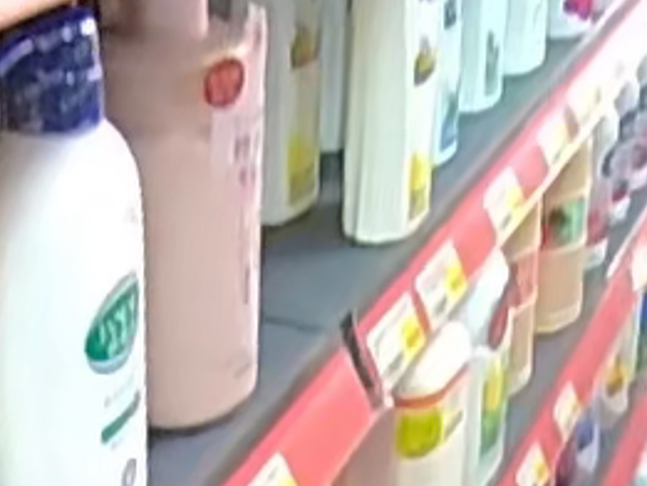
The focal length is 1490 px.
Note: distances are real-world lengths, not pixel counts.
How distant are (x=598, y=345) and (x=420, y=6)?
2.310 ft

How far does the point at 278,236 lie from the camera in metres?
0.860

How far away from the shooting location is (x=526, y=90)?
1095mm

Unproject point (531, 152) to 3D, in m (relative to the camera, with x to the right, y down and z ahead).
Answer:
(0.144, -0.063, 1.027)

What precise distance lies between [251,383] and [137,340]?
132mm

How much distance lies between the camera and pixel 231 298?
2.093ft

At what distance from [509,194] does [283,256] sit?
19.4cm

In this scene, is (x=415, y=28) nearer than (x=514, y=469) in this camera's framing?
Yes

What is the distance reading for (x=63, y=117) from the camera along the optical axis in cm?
48.9

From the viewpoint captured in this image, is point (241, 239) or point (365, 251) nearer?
point (241, 239)

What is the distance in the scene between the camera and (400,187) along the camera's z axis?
2.720ft

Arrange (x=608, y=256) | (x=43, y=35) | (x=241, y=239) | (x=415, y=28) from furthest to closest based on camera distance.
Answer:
(x=608, y=256) → (x=415, y=28) → (x=241, y=239) → (x=43, y=35)

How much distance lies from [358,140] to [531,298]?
1.625 ft

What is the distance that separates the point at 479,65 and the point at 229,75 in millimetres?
467

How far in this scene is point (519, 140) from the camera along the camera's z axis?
102.1 cm

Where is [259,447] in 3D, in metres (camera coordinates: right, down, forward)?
(-0.028, 0.089, 0.650)

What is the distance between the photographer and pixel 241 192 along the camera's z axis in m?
0.621

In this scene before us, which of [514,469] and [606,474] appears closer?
[514,469]

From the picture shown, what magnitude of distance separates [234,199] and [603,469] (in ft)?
3.992

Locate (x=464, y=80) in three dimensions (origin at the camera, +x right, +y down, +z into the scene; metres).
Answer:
(0.095, -0.109, 0.998)

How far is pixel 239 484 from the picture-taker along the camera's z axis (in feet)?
2.074

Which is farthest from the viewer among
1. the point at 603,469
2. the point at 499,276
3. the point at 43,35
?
the point at 603,469

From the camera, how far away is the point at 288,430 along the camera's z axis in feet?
2.213
